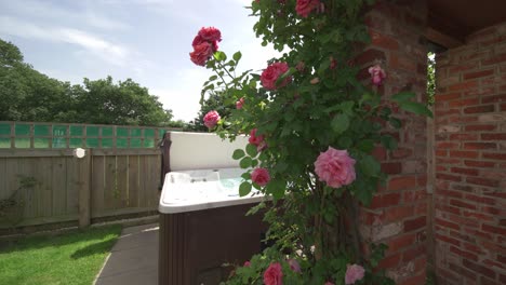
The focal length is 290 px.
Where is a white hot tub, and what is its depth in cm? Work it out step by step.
Location: (203, 190)
Edges: (161, 193), (261, 194)
Size in the image = sqrt((261 - 161)**2 + (194 - 193)**2) = 100 px
Actual size ~ 143.5 cm
Depth = focal length * actual size / size in the image = 290 * 143.5 / 100 = 416.1 cm
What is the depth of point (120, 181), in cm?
585.0
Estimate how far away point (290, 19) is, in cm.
194.4
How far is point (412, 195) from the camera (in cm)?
198.3
